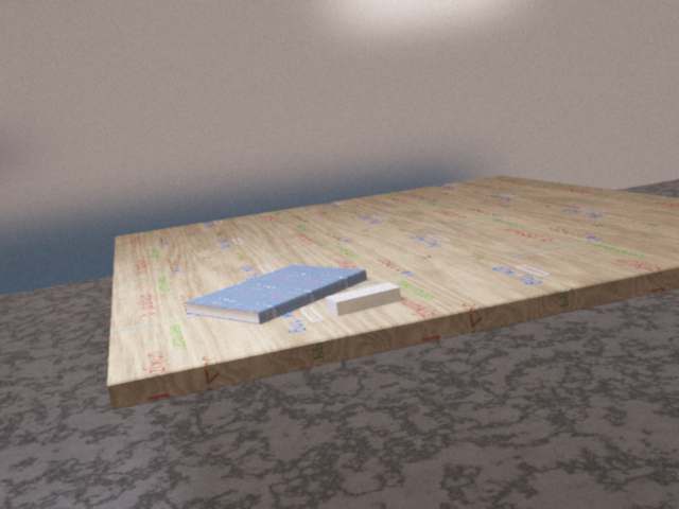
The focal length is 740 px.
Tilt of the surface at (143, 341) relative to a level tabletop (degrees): 0
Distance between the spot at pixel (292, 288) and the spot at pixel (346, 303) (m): 0.119
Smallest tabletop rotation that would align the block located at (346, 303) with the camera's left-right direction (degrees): 24
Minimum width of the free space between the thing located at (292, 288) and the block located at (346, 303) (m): 0.046
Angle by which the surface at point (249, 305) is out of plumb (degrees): 88
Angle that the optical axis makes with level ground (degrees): 12
